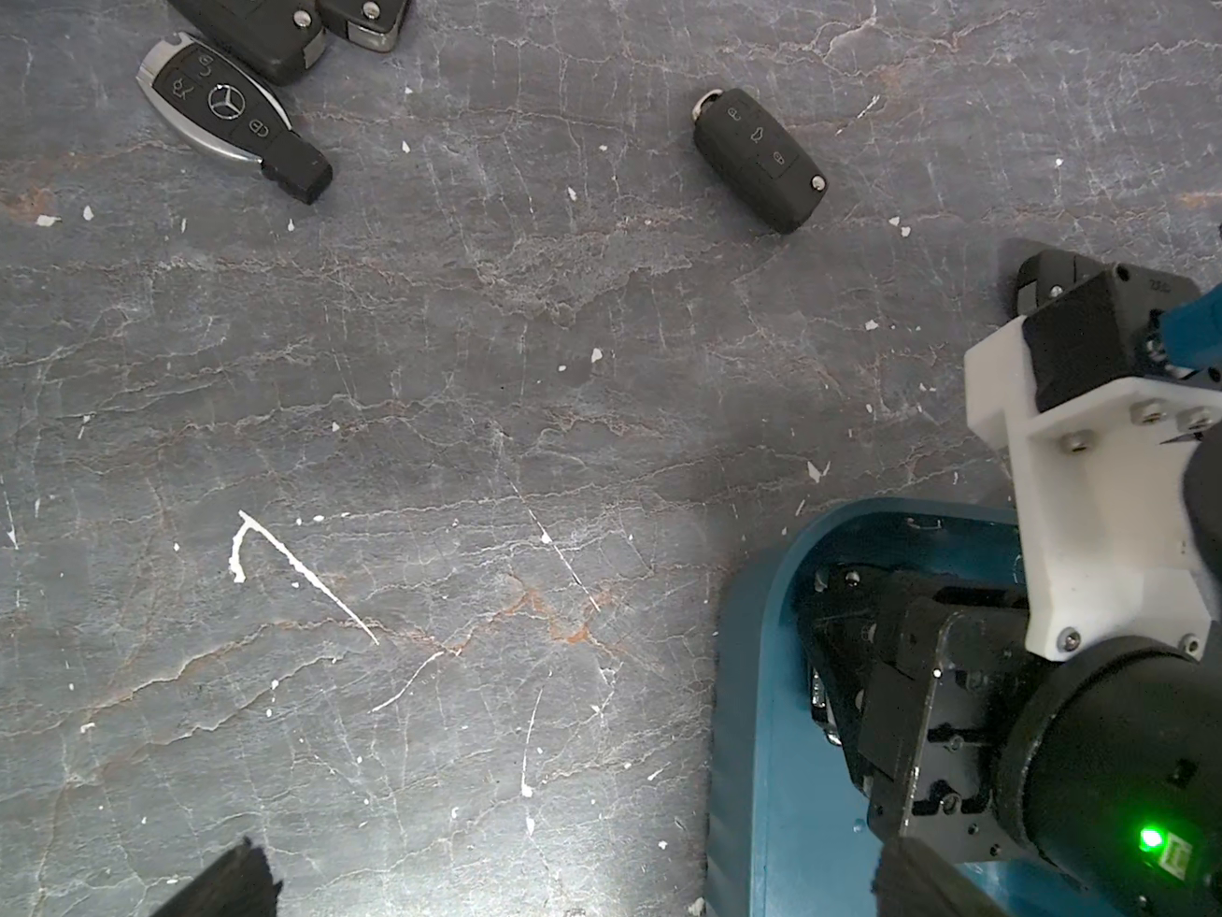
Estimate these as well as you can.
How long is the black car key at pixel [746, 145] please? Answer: Roughly 6.9 cm.
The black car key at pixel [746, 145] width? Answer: About 3.4 cm.
